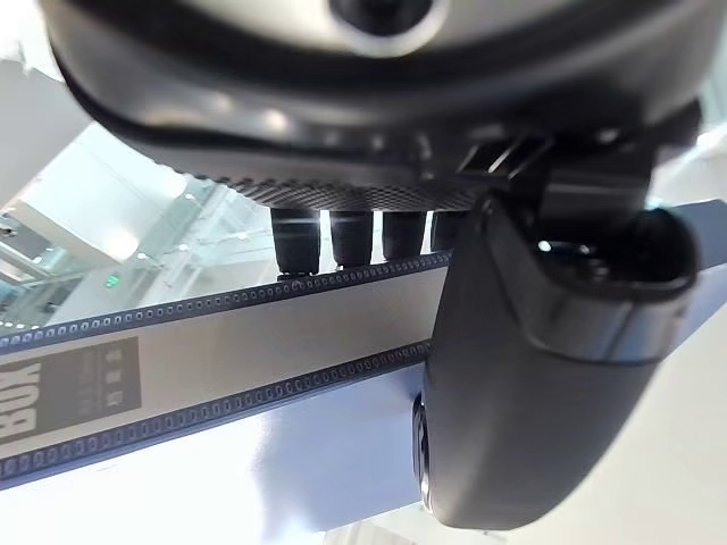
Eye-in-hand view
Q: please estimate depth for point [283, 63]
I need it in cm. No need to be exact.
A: 4 cm
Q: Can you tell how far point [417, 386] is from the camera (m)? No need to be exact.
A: 0.09 m
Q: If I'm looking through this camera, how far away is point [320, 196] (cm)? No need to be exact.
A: 8 cm
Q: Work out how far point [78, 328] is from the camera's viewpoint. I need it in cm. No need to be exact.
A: 8 cm
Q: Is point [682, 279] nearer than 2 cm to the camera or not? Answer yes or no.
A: No
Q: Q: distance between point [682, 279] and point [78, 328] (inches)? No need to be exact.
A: 5 in
